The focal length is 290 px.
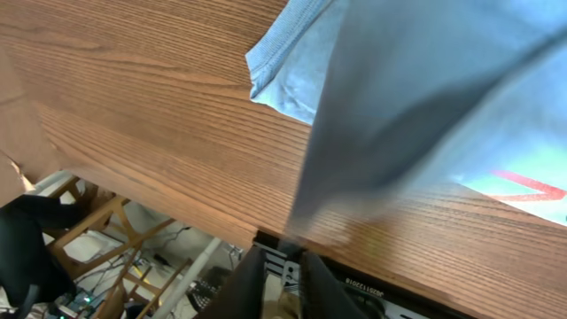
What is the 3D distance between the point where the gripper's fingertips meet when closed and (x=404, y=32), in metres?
0.18

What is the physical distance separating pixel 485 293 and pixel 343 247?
158mm

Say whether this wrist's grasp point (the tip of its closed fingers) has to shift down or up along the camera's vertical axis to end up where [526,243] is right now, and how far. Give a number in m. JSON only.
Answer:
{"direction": "down", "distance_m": 0.042}

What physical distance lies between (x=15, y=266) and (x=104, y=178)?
126.2 cm

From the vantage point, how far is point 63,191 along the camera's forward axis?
146.2cm

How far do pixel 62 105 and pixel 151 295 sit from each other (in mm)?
2510

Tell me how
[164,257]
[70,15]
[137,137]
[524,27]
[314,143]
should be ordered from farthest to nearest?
[164,257], [137,137], [70,15], [314,143], [524,27]

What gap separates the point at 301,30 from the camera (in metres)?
0.23

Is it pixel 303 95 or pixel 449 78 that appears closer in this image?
pixel 449 78

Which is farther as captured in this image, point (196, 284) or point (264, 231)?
point (196, 284)

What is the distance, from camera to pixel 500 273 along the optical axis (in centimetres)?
28.8

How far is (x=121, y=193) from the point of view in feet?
1.63

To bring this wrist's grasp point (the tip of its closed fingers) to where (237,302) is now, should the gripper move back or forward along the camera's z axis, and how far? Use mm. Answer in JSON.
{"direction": "back", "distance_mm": 31}

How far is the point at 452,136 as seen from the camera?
228 millimetres

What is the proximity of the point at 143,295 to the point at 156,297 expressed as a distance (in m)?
0.27

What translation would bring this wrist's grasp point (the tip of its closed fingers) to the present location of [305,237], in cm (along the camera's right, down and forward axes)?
(2.7, 6.7, 27.8)

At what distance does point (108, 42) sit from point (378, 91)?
0.30 meters

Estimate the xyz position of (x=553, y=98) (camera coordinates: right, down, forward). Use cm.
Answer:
(18.1, -4.1, 19.2)

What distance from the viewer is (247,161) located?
1.111ft

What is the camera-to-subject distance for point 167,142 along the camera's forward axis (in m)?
0.38

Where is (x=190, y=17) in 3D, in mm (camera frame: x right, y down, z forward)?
(-88, -133, 265)

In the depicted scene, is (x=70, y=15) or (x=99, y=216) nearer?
(x=70, y=15)

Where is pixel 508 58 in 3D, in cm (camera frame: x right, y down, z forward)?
(14.7, -6.6, 18.6)

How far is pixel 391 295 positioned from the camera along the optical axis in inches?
13.47

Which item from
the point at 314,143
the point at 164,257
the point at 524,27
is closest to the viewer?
the point at 524,27

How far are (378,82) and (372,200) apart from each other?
0.13m

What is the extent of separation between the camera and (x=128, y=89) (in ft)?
1.15
